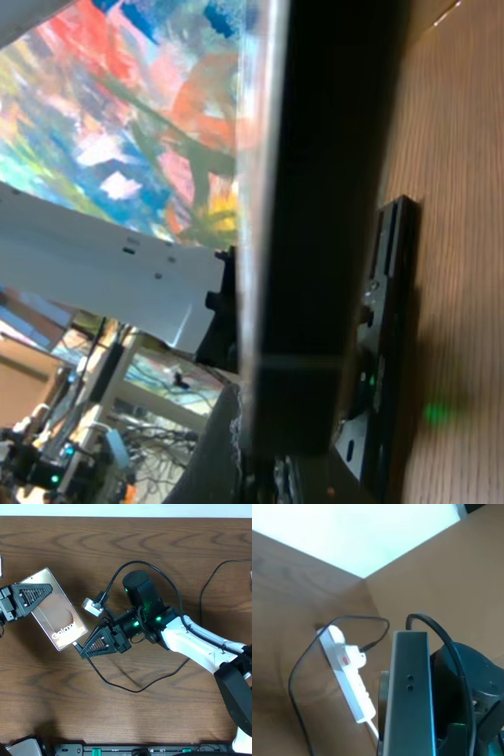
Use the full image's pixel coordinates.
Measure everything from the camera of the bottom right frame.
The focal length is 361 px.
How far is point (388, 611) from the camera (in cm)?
112.0
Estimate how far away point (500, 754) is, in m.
0.317
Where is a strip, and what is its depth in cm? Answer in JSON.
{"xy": [348, 673], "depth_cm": 72.0}
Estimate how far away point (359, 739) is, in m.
0.699
